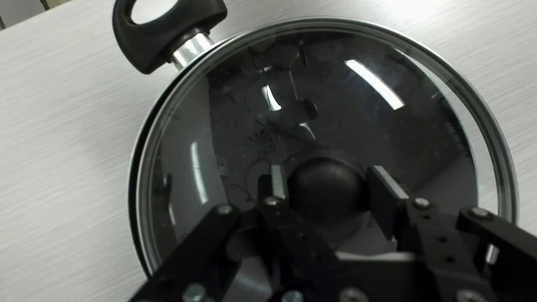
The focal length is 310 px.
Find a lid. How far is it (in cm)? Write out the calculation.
Location: (316, 85)
Opposite edges: (139, 158), (486, 108)
Apparent size = sqrt((486 - 139)**2 + (158 - 108)**2) = 351 px
Real size ~ 23.7 cm
Distance = focal length * real size / apparent size = 310 * 23.7 / 351 = 20.9 cm
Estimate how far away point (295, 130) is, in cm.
22.1
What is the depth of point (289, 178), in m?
0.168
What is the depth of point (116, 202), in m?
0.302
